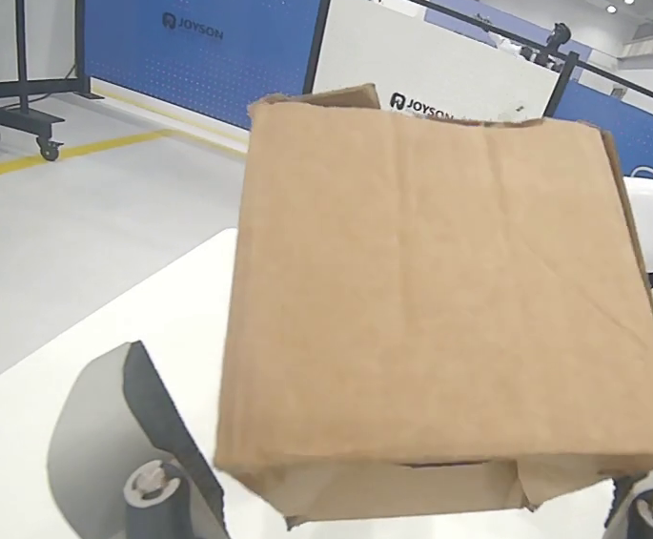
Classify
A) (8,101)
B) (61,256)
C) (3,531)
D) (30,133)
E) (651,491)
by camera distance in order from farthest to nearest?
(8,101), (30,133), (61,256), (3,531), (651,491)

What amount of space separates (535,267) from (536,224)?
1.1cm

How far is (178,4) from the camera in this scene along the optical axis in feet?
10.354

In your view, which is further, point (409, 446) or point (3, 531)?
point (3, 531)

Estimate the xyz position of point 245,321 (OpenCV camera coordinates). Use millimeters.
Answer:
(-15, 10, 86)

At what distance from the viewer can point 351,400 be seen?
0.076m

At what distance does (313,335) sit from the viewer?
3.29 inches

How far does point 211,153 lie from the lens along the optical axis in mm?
3140

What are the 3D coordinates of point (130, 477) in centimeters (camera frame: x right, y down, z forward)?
(-3.4, 3.6, 8.0)

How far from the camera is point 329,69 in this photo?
3.006 meters

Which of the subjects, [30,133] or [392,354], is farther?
[30,133]

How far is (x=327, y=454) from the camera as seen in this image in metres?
0.070

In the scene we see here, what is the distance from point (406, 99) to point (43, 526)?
2960mm

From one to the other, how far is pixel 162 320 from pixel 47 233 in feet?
5.204

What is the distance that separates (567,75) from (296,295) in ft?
10.024

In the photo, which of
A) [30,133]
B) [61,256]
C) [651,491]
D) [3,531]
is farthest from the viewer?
[30,133]

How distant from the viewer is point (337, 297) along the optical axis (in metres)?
0.088

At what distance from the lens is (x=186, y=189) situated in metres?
2.523

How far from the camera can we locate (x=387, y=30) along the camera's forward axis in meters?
2.814

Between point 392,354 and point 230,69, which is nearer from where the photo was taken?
point 392,354

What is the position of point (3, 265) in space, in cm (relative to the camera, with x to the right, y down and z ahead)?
(-101.8, -0.6, 161.7)

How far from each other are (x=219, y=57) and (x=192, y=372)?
3130 millimetres

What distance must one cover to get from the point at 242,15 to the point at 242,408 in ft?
11.067
